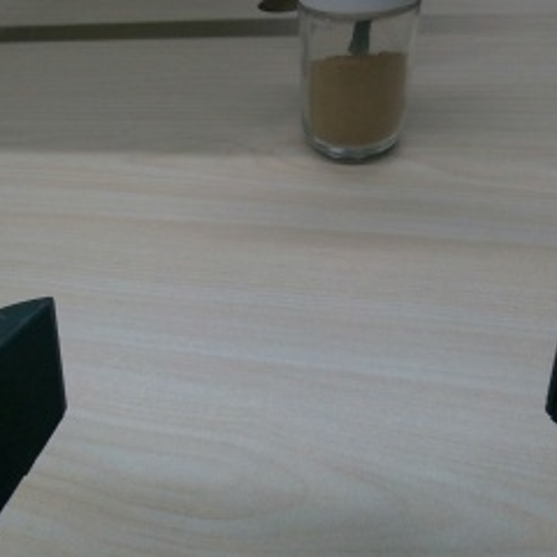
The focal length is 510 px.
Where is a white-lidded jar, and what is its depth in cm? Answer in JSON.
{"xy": [358, 31], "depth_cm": 22.3}
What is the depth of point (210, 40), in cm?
40.8
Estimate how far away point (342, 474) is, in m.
0.154
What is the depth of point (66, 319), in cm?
20.9
